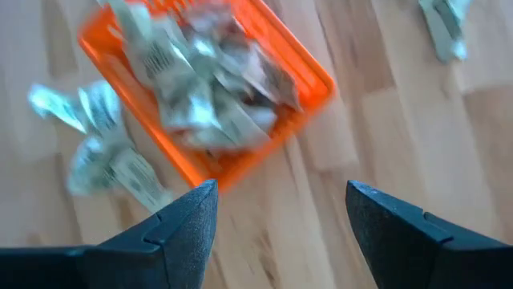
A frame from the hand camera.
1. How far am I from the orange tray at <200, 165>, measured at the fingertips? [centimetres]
About 10.4 centimetres from the orange tray at <200, 165>.
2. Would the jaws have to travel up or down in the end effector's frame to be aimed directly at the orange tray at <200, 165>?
It's down in the gripper's frame.
